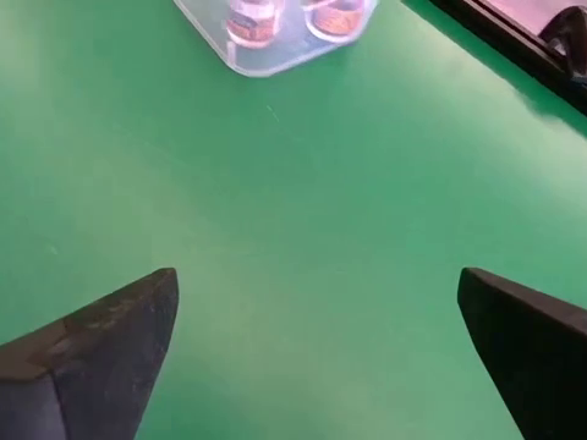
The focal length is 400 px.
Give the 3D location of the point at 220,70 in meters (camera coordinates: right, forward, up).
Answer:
(-0.051, 0.280, 0.106)

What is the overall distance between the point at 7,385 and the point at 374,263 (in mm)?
200

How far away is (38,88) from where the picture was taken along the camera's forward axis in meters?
0.25

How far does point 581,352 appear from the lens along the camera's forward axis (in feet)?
0.24

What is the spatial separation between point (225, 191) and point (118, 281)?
7.8cm

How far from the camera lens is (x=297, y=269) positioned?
222 millimetres

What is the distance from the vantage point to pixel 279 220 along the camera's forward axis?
234 mm

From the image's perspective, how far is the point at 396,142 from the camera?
27.4 centimetres

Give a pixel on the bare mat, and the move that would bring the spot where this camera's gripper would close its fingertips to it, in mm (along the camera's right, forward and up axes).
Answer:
[321,319], offset (5, 102, -34)

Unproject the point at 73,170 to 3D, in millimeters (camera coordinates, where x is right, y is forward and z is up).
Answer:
(-128, 229, 29)

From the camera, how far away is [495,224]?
0.26 metres

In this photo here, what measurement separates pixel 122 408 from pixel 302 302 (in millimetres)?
143

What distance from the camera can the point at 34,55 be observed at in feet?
0.86

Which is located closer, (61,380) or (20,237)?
(61,380)

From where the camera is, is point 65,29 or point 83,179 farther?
point 65,29

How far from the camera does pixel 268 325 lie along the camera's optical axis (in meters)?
0.21

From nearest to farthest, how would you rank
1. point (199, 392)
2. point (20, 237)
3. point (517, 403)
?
1. point (517, 403)
2. point (199, 392)
3. point (20, 237)

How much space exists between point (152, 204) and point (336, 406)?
0.480ft
